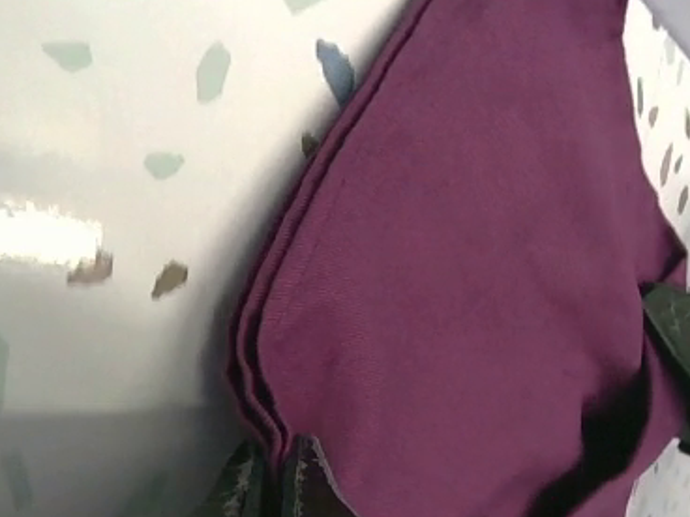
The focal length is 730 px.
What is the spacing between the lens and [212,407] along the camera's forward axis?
0.146m

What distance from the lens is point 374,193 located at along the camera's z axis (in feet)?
0.556

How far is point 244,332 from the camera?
14.3 centimetres

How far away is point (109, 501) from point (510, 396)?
13.8 cm

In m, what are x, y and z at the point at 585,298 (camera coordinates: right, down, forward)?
(0.084, 0.014, 0.257)

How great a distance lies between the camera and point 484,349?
21.4cm

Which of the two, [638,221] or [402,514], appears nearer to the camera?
[402,514]

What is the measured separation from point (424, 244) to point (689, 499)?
417 millimetres

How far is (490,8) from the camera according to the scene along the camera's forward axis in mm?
195

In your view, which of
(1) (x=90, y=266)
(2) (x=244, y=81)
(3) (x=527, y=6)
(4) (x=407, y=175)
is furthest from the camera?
(3) (x=527, y=6)

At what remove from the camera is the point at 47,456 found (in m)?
0.118

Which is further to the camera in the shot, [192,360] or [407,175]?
[407,175]

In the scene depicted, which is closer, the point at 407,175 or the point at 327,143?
the point at 327,143

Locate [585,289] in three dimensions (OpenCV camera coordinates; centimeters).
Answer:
(8.3, 1.1, 25.6)

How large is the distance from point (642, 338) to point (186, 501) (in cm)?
21.5

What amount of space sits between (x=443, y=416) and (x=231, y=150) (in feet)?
0.329

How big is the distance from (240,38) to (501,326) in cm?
12.1

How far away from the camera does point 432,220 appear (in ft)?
0.617

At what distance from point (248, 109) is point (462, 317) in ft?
0.296

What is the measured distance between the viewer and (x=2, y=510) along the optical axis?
0.113m

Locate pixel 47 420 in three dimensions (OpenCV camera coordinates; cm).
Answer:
(-4.9, 2.7, 11.8)

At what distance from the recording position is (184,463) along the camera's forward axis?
0.142 meters

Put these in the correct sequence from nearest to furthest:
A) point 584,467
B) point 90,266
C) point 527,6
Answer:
point 90,266, point 527,6, point 584,467
